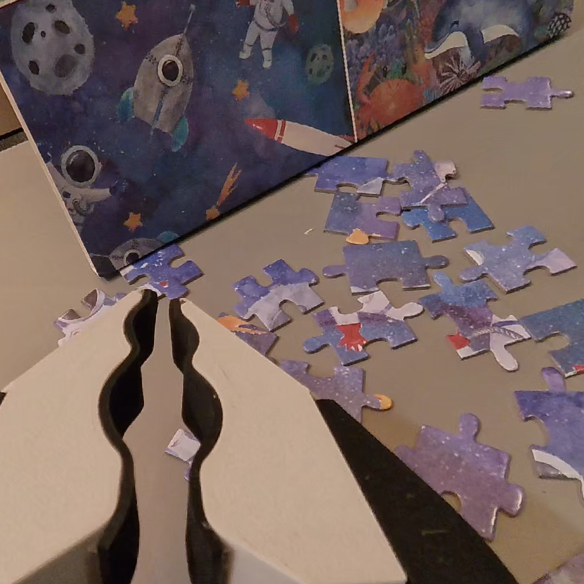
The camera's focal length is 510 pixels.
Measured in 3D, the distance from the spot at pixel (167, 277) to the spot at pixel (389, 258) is 97 millimetres.
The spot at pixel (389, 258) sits 240 millimetres from the camera.
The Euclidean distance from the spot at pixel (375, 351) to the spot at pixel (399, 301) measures 28 millimetres.
